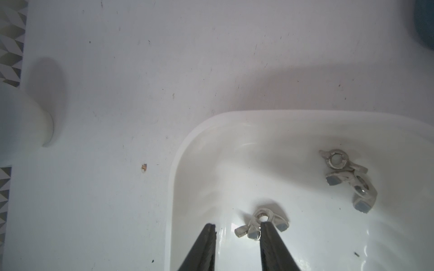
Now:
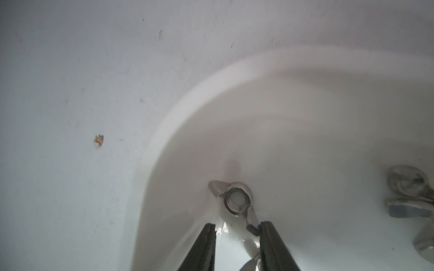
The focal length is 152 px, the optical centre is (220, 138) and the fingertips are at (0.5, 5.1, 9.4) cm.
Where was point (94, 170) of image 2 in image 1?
[143, 187]
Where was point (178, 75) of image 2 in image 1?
[186, 118]
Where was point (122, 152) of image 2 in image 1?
[158, 172]
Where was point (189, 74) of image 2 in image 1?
[193, 116]
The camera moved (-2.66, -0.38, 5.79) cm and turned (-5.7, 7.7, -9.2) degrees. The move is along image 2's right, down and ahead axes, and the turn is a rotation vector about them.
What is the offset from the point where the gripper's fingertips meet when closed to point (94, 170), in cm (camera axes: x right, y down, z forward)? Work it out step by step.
Match in image 1: (143, 187)
Lens distortion: small
Corrected for the turn = (143, 187) rotated by (5.7, -7.7, 9.2) degrees = (111, 159)
Shift in x = 111 - 94 = 17 px
Pixels from centre = 111 - 220 = -109 px
Depth = (focal length * move right - pixels from centre * move ahead) / shift = (152 * (-2.66) - (-109) * 5.79) / 17 = (-404.32 - (-631.11)) / 17 = 226.79 / 17 = 13.3 cm
Right of the camera ~ -11.0 cm
Down from the camera ~ 2.6 cm
From the fingertips = (right, down, depth) - fingertips = (-11.0, 2.6, 13.3) - (0.5, 5.1, 9.4) = (-11.5, -2.5, 3.9) cm
Between the fingers? no
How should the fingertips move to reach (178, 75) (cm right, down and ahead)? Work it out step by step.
Match in image 1: (186, 118)
Lens distortion: small
Corrected for the turn = (186, 118) rotated by (5.7, -7.7, 9.2) degrees = (168, 94)
Shift in y = 94 - 75 = 19 px
Pixels from centre = 94 - 138 = -44 px
Depth = (focal length * move down - pixels from centre * move ahead) / shift = (152 * (-0.38) - (-44) * 5.79) / 19 = (-57.76 - (-254.76)) / 19 = 197 / 19 = 10.4 cm
Right of the camera ~ -2.9 cm
Down from the camera ~ -4.0 cm
From the fingertips = (right, down, depth) - fingertips = (-2.9, -4.0, 10.4) - (0.5, 5.1, 9.4) = (-3.4, -9.1, 1.0) cm
Between the fingers? no
